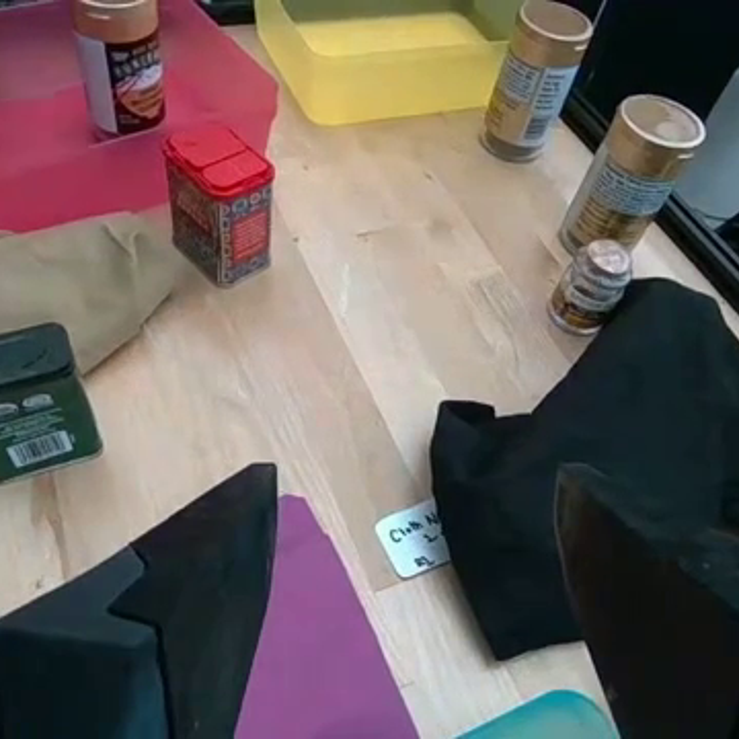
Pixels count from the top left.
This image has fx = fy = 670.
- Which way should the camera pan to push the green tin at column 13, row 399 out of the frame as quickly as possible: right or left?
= right
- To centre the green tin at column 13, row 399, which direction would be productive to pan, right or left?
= left
